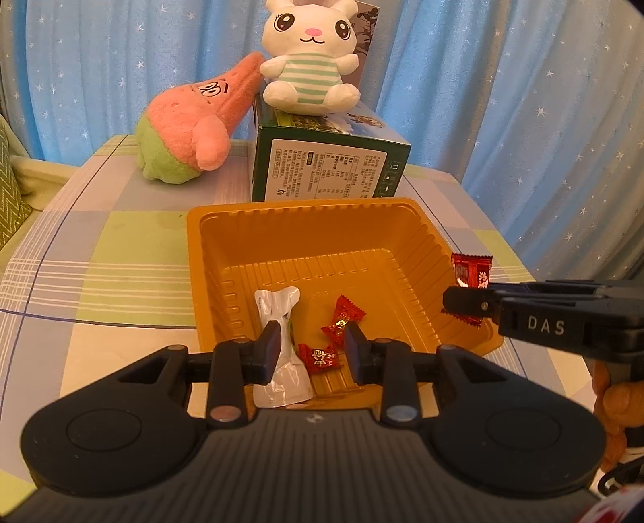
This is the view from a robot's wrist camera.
**Question:** Does the camera see the white wrapped snack from a shorter distance than point (201, 344)? Reply YES or NO.
**Answer:** NO

**Question:** Does this frame include the green carton? Reply YES or NO.
**Answer:** YES

**Question:** How far back from the lens is the orange plastic tray at (306, 225), in centimetres?
**Answer:** Depth: 32.5 cm.

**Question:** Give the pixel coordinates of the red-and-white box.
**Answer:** I can't tell, because I don't see any red-and-white box.

**Question:** If I'm looking through this camera, how far away is the white bunny plush, in centimetres?
**Answer:** Around 30.5 cm.

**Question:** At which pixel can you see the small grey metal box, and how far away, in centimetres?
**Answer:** I can't answer that: there isn't a small grey metal box in the photo.

